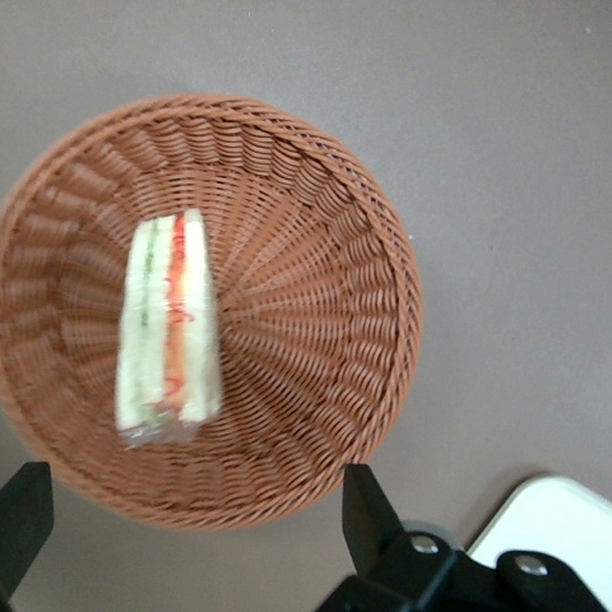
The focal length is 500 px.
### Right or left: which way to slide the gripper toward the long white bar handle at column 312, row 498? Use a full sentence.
No long white bar handle in view, so I can't say.

### Can you see the sandwich? (yes/no)
yes

### Point to the round reddish-brown basket, then give the depth in millimetres.
column 362, row 255, 335 mm

